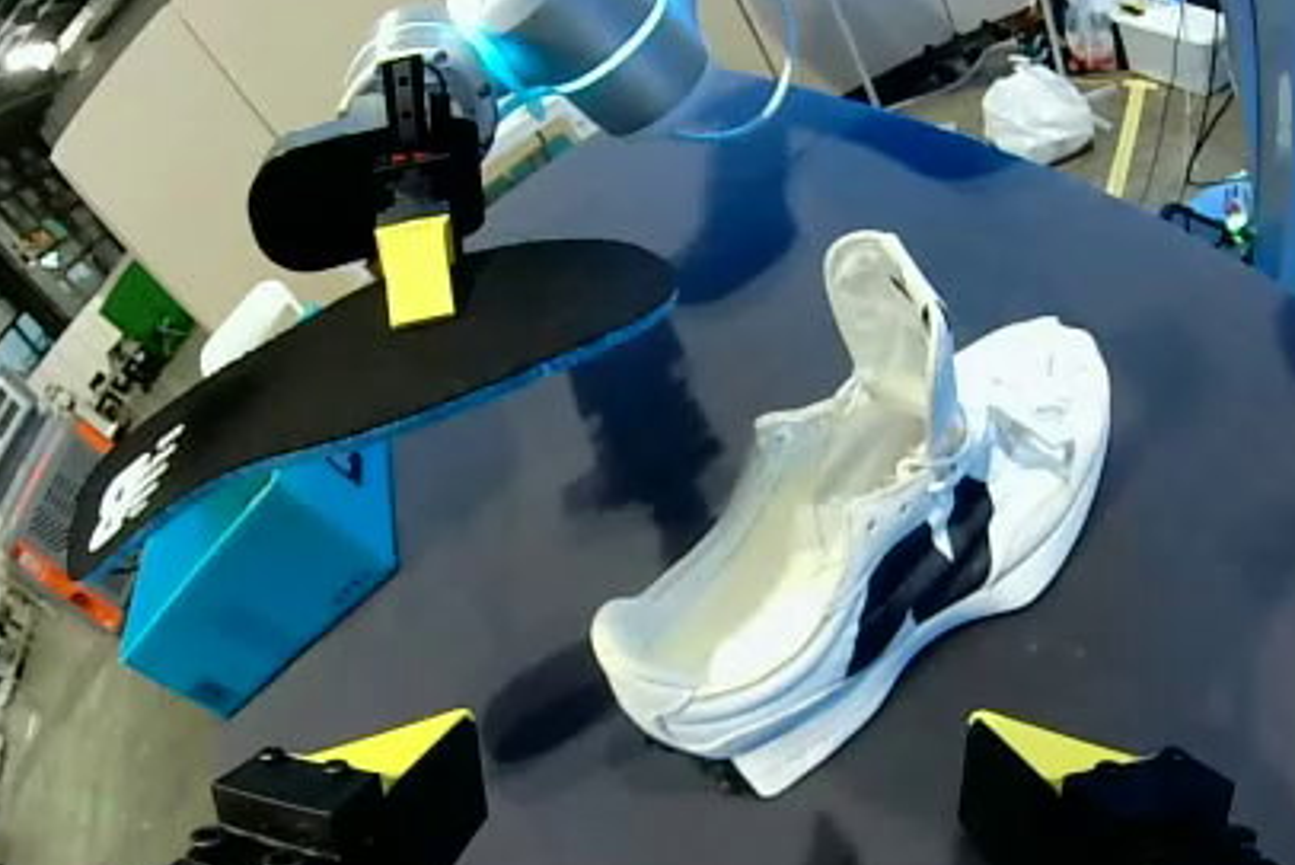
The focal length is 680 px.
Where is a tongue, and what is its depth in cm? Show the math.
Position in the image: (881, 301)
Endpoints: (862, 232), (935, 450)
Apparent size = sqrt((935 - 862)^2 + (450 - 232)^2) = 230 px
Real size: about 8.3 cm
Depth = focal length * real size / apparent size = 680 * 8.3 / 230 = 24.5 cm
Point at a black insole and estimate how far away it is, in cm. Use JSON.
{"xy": [336, 381], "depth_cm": 17.6}
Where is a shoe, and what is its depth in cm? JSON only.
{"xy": [904, 509], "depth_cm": 24.5}
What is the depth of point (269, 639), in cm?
50.5
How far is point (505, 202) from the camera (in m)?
0.986
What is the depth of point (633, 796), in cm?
32.7
